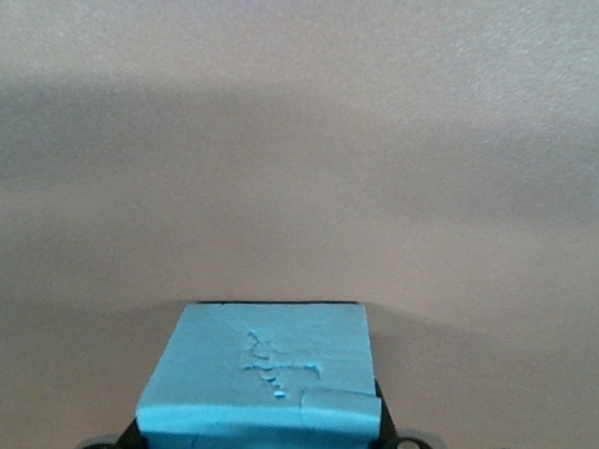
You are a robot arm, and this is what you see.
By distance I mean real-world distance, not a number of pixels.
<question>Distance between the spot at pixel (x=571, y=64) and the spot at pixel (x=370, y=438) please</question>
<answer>12.5 cm</answer>
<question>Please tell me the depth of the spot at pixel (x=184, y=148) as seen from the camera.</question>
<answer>16.3 cm</answer>
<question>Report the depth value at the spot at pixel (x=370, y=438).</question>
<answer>11.6 cm</answer>
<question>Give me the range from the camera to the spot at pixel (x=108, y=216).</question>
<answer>17.0 cm</answer>
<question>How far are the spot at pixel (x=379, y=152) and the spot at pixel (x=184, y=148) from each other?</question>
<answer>6.3 cm</answer>
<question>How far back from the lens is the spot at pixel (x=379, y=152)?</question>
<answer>16.1 cm</answer>
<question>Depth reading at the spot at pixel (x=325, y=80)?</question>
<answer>15.6 cm</answer>
